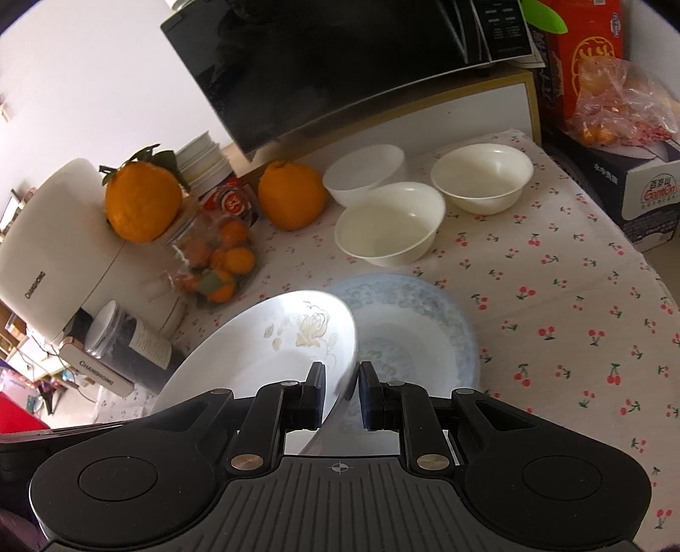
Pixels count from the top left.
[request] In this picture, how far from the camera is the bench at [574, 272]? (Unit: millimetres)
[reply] I'd estimate 220 millimetres.
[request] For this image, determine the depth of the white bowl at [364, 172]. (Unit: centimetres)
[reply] Close to 40.0 centimetres.
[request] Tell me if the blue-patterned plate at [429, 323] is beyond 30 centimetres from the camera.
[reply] no
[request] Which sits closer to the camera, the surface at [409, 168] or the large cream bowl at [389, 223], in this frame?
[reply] The large cream bowl at [389, 223] is closer.
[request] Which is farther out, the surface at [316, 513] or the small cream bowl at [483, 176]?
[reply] It would be the small cream bowl at [483, 176].
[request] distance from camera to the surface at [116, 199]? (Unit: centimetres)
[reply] About 27.0 centimetres from the camera.
